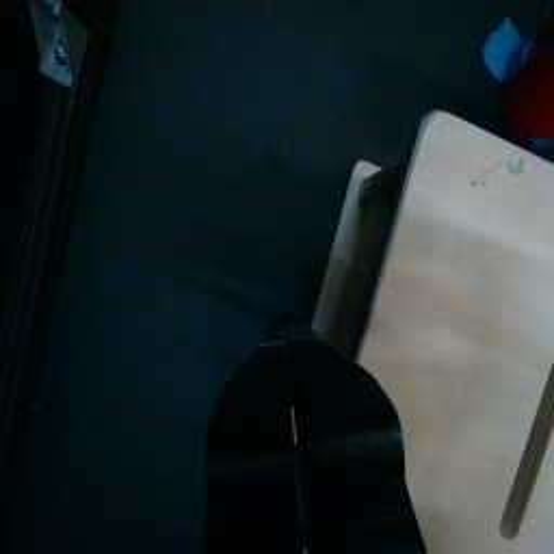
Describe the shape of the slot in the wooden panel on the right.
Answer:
The slot is long and narrow with a rounded end.
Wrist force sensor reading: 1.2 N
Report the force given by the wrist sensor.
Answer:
The wrist force sensor reads 1.2 N.
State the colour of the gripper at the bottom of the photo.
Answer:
The gripper is black.
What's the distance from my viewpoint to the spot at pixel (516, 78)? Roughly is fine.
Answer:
22cm
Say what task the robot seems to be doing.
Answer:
The robot seems to be moving its gripper near a wooden box-like piece, perhaps to open or close the part sticking out of its side.
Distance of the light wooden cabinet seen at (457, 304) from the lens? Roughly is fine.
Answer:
13cm
